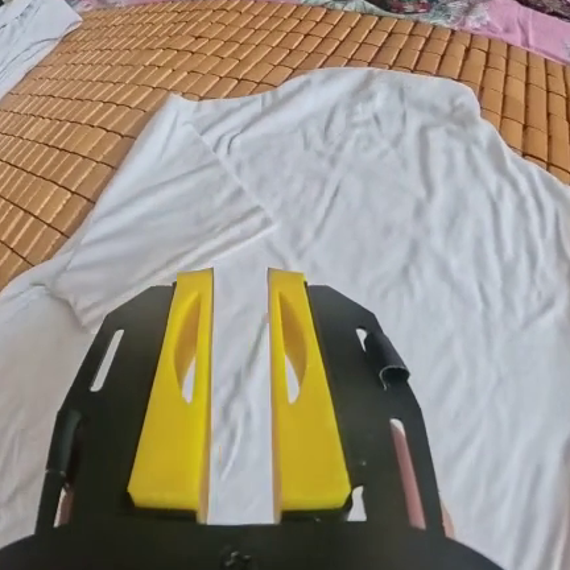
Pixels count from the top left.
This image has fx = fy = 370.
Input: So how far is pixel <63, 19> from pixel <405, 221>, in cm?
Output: 64.7 centimeters
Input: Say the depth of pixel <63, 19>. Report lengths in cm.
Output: 45.6 centimeters
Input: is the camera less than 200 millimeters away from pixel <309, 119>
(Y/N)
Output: N
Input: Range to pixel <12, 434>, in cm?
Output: 19.7 centimeters
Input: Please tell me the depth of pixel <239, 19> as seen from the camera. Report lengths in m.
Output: 0.404 meters
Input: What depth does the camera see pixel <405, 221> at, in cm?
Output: 24.3 centimeters
